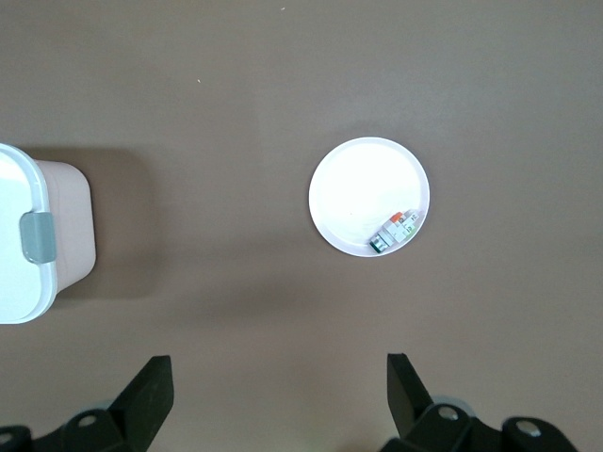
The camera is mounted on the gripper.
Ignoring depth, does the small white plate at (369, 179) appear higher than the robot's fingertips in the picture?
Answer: Yes.
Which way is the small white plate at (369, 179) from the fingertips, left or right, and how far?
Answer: Seen from the wrist camera, the small white plate at (369, 179) is offset from the fingertips by 117 mm to the right.
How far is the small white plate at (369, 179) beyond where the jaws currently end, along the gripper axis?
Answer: The approach-axis offset between the TCP and the small white plate at (369, 179) is 416 mm.
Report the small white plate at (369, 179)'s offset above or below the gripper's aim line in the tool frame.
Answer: Seen from the wrist camera, the small white plate at (369, 179) sits off the gripper axis vertically, at 87 mm up.
